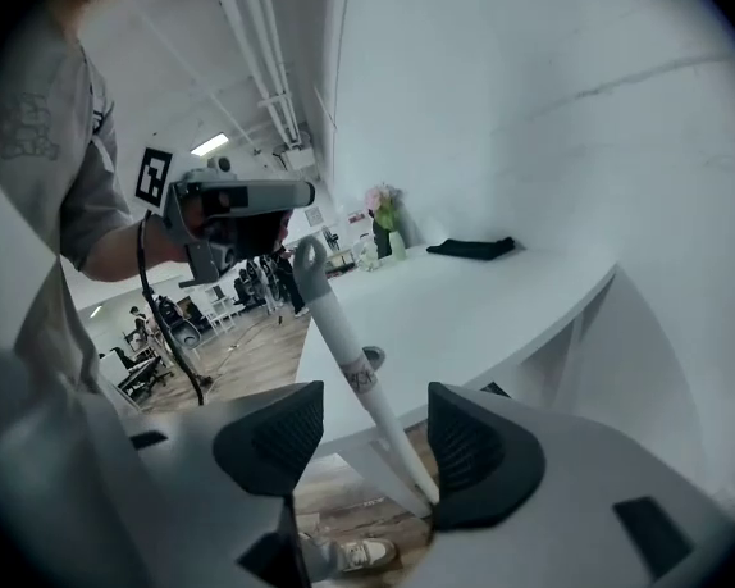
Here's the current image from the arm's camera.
The estimated distance from the surface at column 497, row 206 to the surface at column 551, row 237 is 18.0 centimetres.
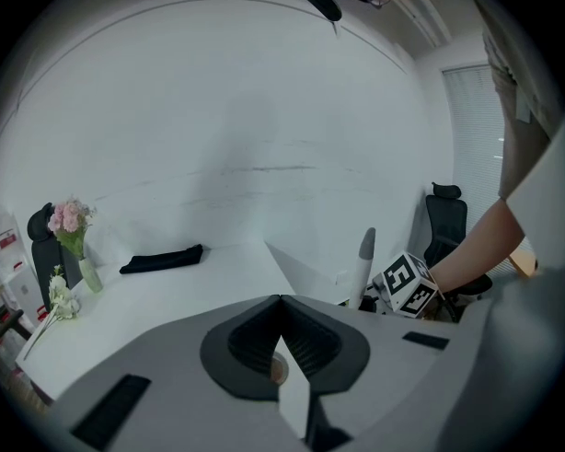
The estimated distance from the surface at column 193, row 127 to the surface at column 155, row 261 is 53.4 centimetres.
